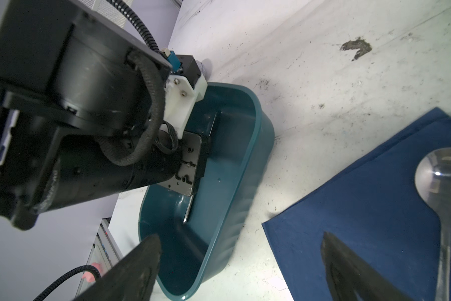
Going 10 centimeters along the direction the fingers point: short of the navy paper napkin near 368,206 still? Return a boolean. false
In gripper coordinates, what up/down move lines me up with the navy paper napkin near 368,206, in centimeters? 2.8 down
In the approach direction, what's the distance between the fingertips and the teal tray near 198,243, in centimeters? 10.9
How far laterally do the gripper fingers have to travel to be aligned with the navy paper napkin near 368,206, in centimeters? 12.1 right
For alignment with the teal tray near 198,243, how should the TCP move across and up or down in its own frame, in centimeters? 6.0 left; 15.9 down
